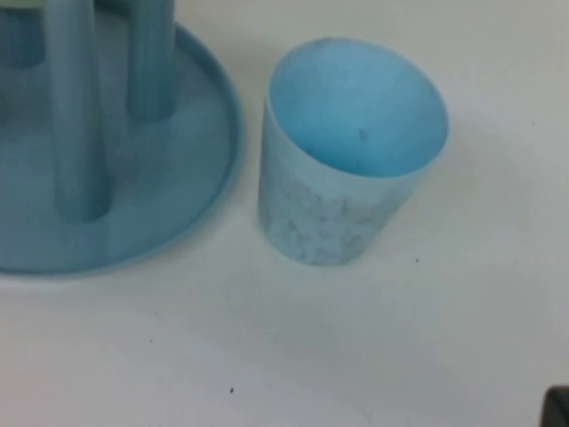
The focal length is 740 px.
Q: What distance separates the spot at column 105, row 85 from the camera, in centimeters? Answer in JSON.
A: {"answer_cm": 39.9}
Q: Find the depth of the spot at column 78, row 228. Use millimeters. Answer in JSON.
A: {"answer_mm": 344}
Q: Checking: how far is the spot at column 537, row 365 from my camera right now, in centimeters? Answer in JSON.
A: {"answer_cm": 35.4}
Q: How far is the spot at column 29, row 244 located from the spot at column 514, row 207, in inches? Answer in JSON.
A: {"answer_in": 10.0}
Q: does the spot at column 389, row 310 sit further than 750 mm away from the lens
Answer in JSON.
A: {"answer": false}
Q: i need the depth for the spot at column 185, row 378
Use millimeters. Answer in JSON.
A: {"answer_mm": 314}
